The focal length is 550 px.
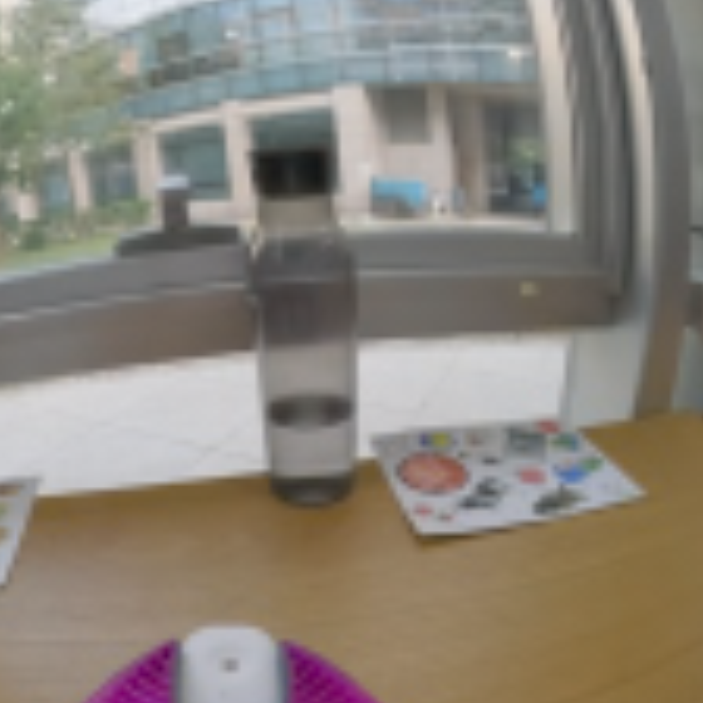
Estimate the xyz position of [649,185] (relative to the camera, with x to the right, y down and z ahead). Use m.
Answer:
(0.310, -0.175, 0.470)

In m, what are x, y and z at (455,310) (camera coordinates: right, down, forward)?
(0.097, -0.039, 0.504)

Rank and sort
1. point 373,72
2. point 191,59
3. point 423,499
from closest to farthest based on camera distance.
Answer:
point 423,499 → point 191,59 → point 373,72

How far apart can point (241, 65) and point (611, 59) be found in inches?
15.17

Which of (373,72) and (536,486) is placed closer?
(536,486)

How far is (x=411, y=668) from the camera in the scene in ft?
0.836

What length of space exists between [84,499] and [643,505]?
0.461 meters

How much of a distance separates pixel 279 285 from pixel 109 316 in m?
0.174

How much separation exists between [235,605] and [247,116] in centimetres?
40.6

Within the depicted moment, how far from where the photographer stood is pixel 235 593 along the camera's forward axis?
12.05 inches

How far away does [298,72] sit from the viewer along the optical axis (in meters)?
0.463

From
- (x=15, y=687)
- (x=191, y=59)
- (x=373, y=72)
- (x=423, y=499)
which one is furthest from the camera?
(x=373, y=72)

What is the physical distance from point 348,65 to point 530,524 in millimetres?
420

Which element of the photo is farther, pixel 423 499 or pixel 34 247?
pixel 34 247

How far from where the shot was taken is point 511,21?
1.614 ft

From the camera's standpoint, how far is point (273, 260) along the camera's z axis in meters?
0.350

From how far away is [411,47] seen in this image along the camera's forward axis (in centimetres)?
47.9

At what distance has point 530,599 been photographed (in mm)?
302

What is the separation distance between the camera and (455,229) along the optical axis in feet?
1.726

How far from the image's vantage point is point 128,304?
43.1cm

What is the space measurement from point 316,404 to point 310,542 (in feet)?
0.311

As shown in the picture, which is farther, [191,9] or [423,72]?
[423,72]

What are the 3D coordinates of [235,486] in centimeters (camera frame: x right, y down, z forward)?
(-9.1, 10.7, 42.1)
